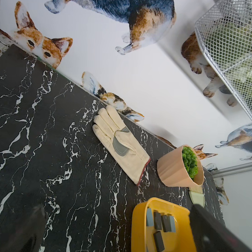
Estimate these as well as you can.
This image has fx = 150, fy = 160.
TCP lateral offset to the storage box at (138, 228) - 48 millimeters right
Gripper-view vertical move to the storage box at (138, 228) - down
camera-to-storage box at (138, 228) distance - 382 millimeters
